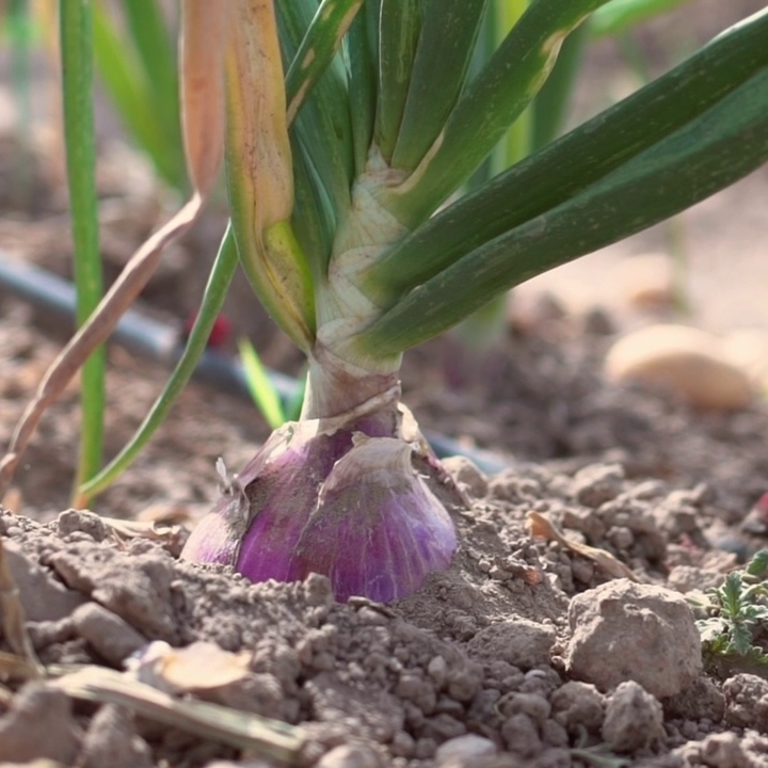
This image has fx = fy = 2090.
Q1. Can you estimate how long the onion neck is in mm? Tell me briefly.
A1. I'd put the onion neck at 69 millimetres.

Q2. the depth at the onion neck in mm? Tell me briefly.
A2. Estimated at 533 millimetres.

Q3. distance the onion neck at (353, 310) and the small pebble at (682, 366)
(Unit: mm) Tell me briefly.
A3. Around 444 millimetres.

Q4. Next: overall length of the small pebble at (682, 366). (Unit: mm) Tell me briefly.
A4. I'd say 69 millimetres.

